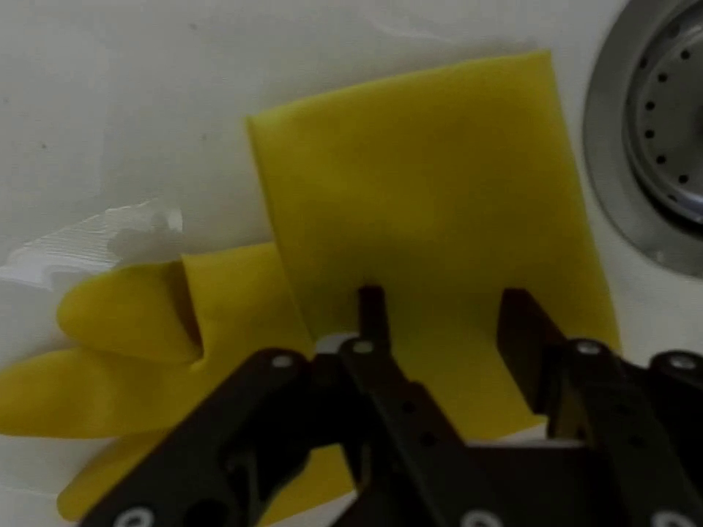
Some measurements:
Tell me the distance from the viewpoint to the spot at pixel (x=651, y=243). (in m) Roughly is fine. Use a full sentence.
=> The z-distance from the camera to the spot at pixel (x=651, y=243) is 0.18 m.
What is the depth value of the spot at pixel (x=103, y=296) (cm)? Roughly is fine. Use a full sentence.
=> In this image, the depth of the spot at pixel (x=103, y=296) is roughly 17 cm.
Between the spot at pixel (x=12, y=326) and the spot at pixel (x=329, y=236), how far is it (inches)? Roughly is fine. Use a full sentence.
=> A straight line from the spot at pixel (x=329, y=236) to the spot at pixel (x=12, y=326) would be 5 in long.
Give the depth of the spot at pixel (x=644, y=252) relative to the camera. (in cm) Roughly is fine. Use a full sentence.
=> The z-distance from the camera to the spot at pixel (x=644, y=252) is 18 cm.
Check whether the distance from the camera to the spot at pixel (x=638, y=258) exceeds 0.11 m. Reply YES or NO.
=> YES.
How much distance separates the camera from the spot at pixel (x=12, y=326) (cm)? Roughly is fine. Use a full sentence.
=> The camera is separated from the spot at pixel (x=12, y=326) by 19 cm.
